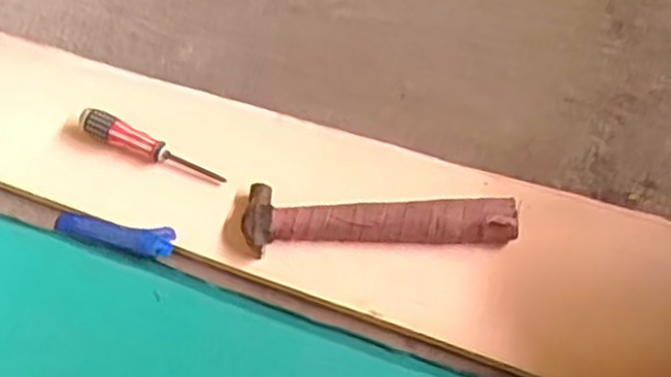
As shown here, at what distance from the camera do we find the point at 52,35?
910 mm

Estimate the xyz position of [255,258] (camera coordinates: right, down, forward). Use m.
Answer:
(-0.076, 0.065, 0.725)

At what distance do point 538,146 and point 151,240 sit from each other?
1.315ft

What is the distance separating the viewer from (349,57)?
0.888 meters

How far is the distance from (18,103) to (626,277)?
0.648 meters

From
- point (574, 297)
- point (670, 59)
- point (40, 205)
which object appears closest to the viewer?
point (574, 297)

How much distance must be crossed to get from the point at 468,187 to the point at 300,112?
0.651 feet

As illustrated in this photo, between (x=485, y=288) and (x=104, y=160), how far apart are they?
0.415 m

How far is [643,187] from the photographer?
0.772m

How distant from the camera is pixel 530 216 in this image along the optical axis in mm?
713

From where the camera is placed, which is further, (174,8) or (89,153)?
(174,8)

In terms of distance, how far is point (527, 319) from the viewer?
68.3cm

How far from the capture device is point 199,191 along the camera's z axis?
786mm

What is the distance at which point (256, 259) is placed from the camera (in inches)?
28.53

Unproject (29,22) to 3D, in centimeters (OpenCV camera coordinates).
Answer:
(-37.0, -20.1, 92.7)

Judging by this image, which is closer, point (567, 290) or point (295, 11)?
point (567, 290)

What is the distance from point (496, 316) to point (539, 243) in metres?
0.080

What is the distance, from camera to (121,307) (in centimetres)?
70.8

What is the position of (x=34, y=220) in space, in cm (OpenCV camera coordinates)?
(-29.9, 3.2, 76.3)

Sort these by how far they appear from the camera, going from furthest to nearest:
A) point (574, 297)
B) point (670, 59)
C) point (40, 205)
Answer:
point (670, 59), point (40, 205), point (574, 297)

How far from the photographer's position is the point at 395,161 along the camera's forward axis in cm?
78.6

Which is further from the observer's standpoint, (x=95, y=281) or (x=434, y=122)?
(x=434, y=122)

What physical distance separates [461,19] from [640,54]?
20.2 cm
